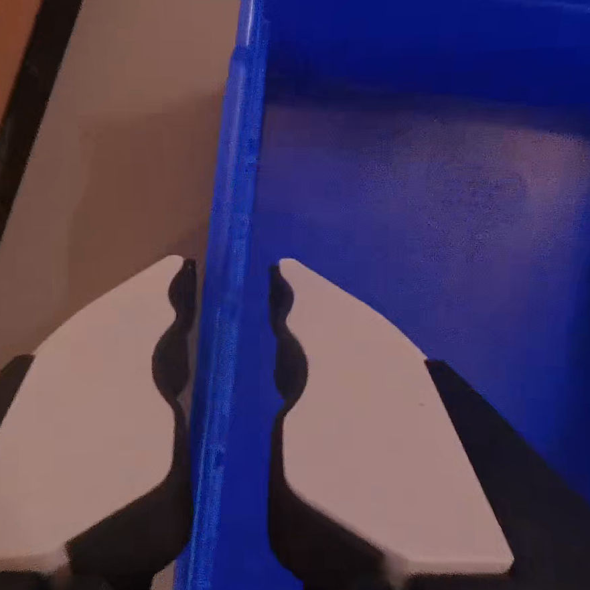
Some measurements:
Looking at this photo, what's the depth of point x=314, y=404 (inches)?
Estimated at 3.3 in.
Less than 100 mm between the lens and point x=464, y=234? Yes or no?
No
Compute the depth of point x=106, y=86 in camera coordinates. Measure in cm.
Close to 21.2 cm.
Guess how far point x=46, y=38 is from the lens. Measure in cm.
Its depth is about 21.0 cm.
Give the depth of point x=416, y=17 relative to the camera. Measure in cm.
Roughly 16.4 cm.
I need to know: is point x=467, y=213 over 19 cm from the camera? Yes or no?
Yes
